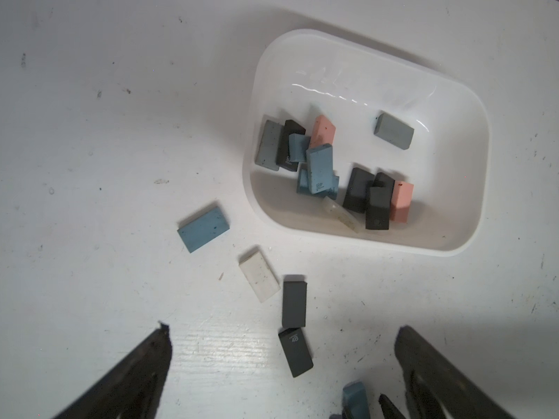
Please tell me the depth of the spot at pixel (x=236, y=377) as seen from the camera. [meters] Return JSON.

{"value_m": 0.248}

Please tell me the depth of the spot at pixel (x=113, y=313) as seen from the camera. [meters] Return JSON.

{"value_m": 0.223}

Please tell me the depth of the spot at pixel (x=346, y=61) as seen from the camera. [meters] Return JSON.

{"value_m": 0.215}

